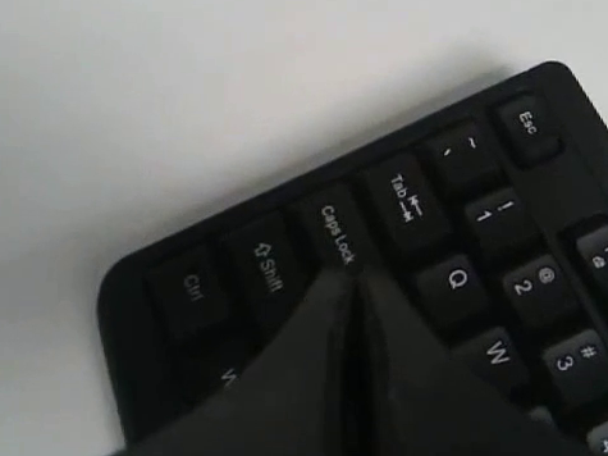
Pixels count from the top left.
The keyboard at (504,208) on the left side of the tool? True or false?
False
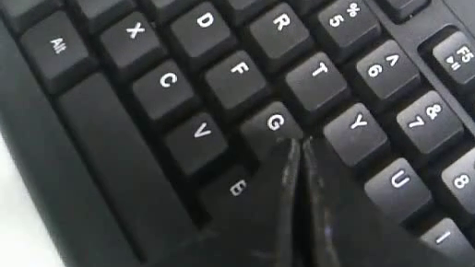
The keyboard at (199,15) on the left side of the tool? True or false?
True
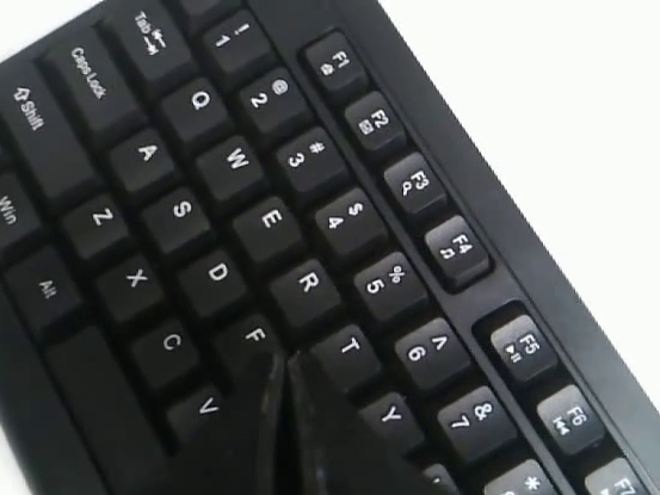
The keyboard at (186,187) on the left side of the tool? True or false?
True
